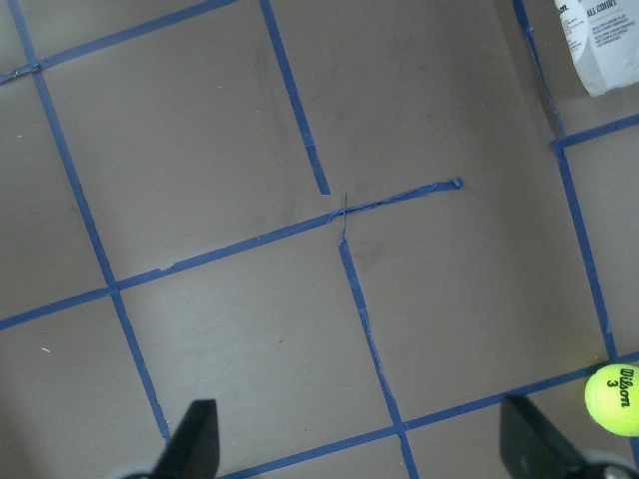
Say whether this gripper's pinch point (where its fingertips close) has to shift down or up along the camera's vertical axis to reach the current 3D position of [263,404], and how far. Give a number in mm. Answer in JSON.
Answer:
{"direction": "down", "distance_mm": 121}

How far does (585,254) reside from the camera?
48.1cm

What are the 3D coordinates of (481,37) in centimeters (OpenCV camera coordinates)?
(15.9, -20.1, 46.1)

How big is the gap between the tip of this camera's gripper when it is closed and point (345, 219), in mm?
331

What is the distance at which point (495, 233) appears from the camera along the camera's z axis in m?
0.480

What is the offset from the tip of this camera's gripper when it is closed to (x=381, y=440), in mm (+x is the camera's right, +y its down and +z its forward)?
(54, 161, 344)

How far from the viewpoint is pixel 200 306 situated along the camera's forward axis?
0.493 meters

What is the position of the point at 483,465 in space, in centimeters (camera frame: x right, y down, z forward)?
(17.7, 24.6, 50.5)

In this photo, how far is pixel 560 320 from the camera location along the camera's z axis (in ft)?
1.600

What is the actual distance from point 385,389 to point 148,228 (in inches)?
11.97

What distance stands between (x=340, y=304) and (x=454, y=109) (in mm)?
232

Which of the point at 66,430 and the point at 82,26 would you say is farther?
the point at 66,430

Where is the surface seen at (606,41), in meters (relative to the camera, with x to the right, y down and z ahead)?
(0.247, -0.172, 0.400)

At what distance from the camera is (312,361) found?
1.630ft

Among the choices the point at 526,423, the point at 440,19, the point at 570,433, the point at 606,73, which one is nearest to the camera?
the point at 526,423

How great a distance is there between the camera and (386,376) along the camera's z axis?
0.497 metres

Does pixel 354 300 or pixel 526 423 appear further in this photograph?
pixel 354 300

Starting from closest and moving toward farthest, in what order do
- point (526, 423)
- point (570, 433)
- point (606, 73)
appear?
1. point (526, 423)
2. point (606, 73)
3. point (570, 433)

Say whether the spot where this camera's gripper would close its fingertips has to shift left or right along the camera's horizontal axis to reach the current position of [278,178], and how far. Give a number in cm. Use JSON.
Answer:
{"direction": "left", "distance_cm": 5.7}

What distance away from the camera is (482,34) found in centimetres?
46.1

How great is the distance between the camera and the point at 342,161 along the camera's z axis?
47.5cm

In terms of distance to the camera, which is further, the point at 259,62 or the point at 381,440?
the point at 381,440

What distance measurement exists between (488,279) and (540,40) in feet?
0.807

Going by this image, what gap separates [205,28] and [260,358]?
1.131 feet

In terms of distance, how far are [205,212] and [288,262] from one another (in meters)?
0.101

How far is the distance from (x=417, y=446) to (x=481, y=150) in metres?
0.323

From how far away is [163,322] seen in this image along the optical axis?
495mm
